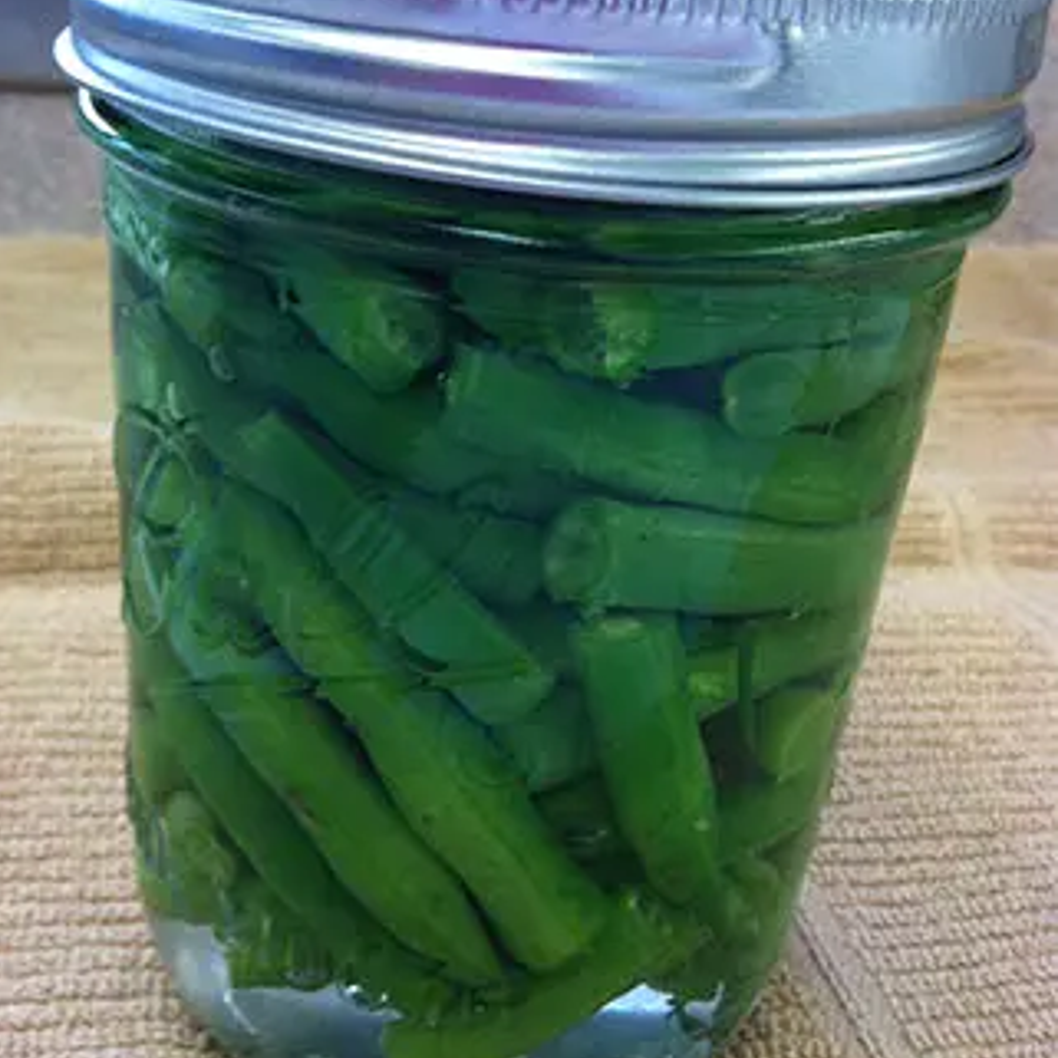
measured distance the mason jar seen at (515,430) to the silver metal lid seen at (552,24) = 0.03 meters
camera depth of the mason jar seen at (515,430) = 0.23 meters
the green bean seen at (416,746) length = 0.05 meters
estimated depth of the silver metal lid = 0.21 meters
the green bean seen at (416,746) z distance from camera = 0.24 meters
